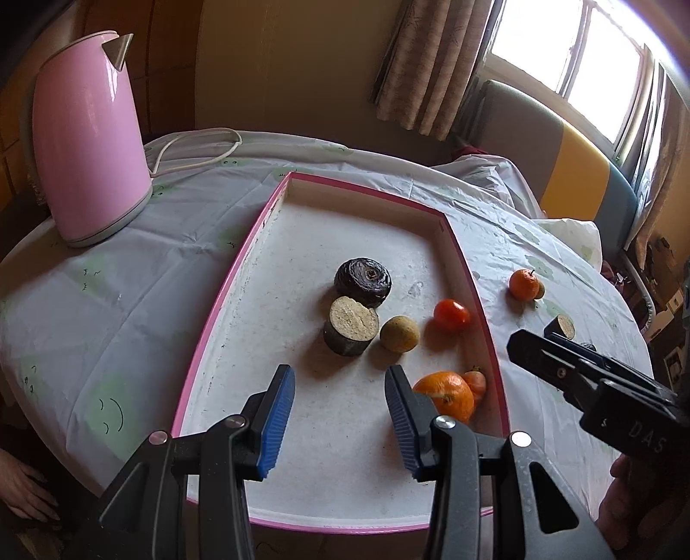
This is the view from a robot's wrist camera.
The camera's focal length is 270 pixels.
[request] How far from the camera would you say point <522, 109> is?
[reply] It's roughly 64 cm from the lens.
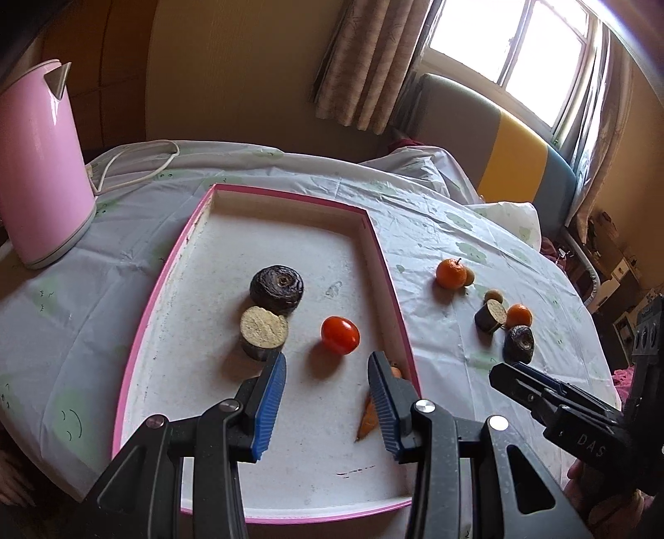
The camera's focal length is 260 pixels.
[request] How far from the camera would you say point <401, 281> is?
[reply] It's roughly 27 cm from the lens.
